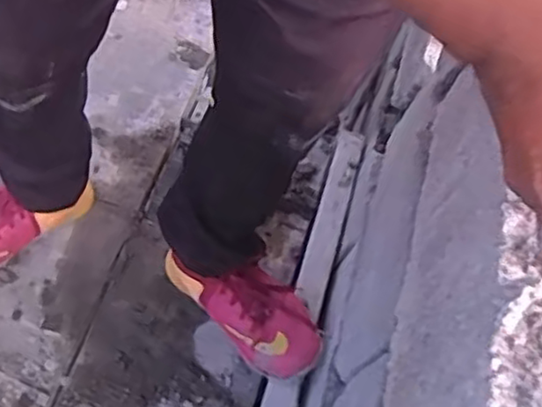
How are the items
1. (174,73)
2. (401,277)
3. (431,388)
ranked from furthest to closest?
(174,73) > (401,277) > (431,388)

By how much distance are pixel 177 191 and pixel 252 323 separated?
0.209 m

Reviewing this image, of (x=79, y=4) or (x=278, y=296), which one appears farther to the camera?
(x=278, y=296)

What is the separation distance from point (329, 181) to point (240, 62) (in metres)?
0.526

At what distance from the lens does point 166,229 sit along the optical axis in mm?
910

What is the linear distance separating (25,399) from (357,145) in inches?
26.85

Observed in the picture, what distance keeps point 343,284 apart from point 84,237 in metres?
0.403

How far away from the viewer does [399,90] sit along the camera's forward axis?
108.8cm

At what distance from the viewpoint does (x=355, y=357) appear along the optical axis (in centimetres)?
79.7

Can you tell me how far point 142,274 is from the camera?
1029 mm

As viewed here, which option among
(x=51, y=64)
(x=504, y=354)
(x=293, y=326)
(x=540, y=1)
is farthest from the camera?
(x=293, y=326)

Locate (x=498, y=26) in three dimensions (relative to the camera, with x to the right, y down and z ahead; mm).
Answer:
(102, -82, 331)

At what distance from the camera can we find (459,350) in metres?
0.508

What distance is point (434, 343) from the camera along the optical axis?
0.558 meters

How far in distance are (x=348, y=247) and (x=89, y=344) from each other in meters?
0.414

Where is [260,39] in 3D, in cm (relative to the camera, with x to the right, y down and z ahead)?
(-1.1, -14.9, 60.2)

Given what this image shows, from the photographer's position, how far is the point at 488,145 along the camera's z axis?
1.954 feet

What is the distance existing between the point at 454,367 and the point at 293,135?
0.879 ft

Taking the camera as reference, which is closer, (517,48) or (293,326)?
(517,48)

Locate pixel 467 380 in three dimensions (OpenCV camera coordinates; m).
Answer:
(0.124, 0.115, 0.481)

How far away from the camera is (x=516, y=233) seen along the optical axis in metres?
0.511

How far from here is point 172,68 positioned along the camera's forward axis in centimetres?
123.5

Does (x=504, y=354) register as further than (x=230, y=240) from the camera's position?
No
